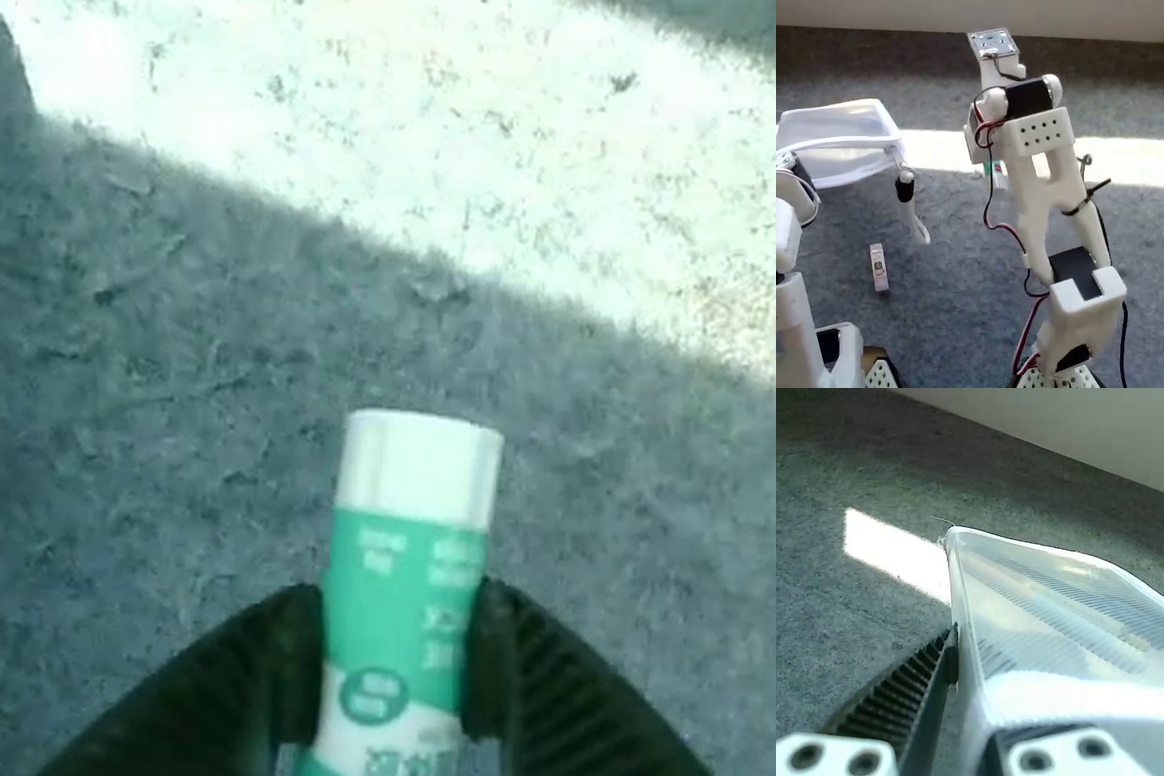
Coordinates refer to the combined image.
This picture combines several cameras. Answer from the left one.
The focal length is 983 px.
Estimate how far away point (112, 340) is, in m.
0.239
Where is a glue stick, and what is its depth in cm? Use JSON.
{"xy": [410, 539], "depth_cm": 12.1}
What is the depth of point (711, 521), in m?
0.242
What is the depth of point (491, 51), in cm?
22.7
